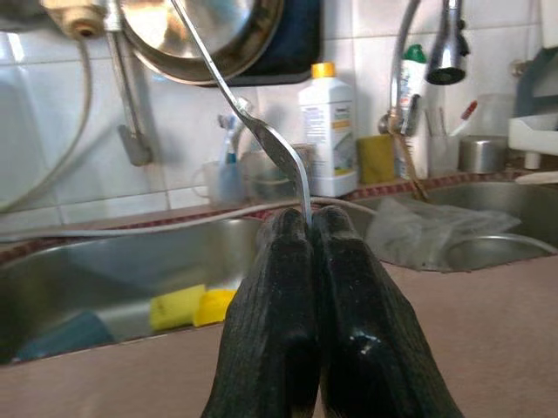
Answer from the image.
- Camera-to-spot at pixel 493,315 range, in inches?
- around 10.0 inches
- Tell me the distance from the camera to the spot at pixel 330,49. Measure in inches.
- around 25.1 inches
- The spot at pixel 214,13 or the spot at pixel 401,145: which one is nearer the camera?
- the spot at pixel 214,13
- How much distance lies between the spot at pixel 214,13 and the spot at pixel 436,252, point to point, in inches?
- around 20.0 inches
- Looking at this photo, what's the depth of the spot at pixel 187,309, in inches?
- around 21.6 inches
- What's the distance to the spot at pixel 177,213 from the camera position, in inches?
- around 24.2 inches
- Where along the depth axis is the spot at pixel 436,252, counting from the camera, in inches?
- around 22.9 inches
- Measure how far the spot at pixel 187,309 and the spot at pixel 177,213 are from each other. Measure in inches.
- around 6.5 inches
